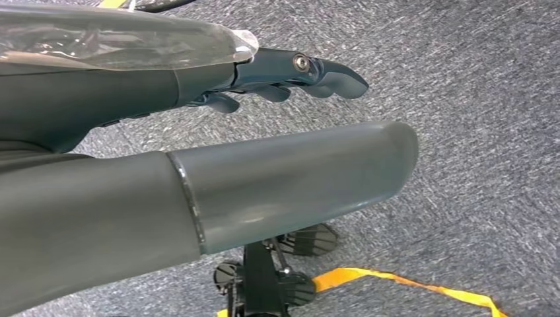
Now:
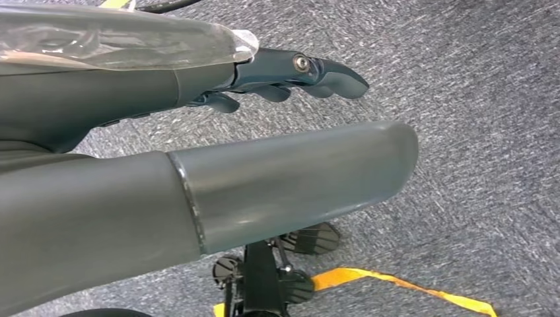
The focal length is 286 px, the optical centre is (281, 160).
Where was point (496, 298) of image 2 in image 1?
[494, 290]
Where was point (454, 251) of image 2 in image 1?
[450, 246]
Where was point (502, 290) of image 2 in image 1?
[500, 282]
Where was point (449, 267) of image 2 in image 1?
[446, 262]
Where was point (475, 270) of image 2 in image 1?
[472, 264]
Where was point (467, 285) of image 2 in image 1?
[466, 279]
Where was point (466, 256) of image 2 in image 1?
[462, 251]
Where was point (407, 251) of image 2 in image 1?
[404, 248]
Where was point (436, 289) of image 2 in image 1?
[436, 285]
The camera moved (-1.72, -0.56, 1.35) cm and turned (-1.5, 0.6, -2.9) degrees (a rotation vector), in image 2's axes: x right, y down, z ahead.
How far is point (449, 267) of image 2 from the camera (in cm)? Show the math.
Match in image 1: (446, 262)
Lens distortion: small
With the camera's turn undone = (446, 262) rotated by (1.5, -0.6, 2.9) degrees = (435, 261)
Disparity in x = 435 − 449 = -14 px
Pixels from centre = 435 − 281 = 154 px
Depth = (focal length × move right − pixels from centre × move ahead) / disparity = (286 × (-1.72) − 154 × 1.35) / (-14) = (-491.92 − 207.9) / (-14) = -699.82 / (-14) = 50.0 cm
